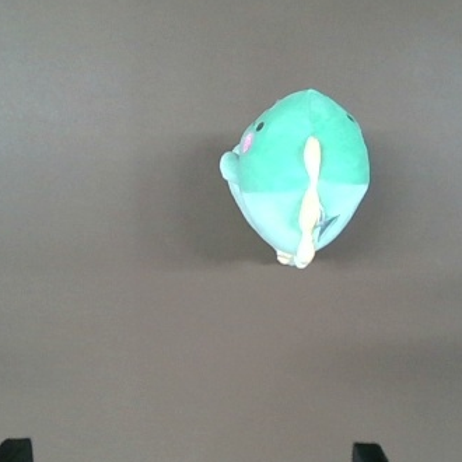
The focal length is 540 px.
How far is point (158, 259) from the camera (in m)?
0.591
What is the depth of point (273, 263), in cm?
59.0
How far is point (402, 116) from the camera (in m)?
0.560
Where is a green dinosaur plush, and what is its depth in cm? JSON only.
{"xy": [303, 171], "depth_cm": 39.8}
